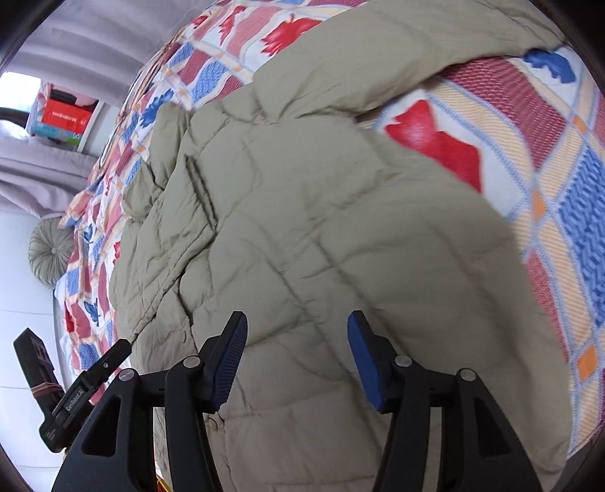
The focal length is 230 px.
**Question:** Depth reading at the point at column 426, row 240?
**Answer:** From the look of it, the point at column 426, row 240 is 0.116 m from the camera.

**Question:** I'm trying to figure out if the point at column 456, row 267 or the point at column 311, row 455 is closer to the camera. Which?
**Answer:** Comparing the point at column 456, row 267 with the point at column 311, row 455, the nearer to the camera is the point at column 456, row 267.

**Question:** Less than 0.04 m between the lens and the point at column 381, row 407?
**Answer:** no

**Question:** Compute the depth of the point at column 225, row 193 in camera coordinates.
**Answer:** From the look of it, the point at column 225, row 193 is 0.226 m from the camera.

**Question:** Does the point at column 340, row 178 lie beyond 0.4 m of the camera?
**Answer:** no

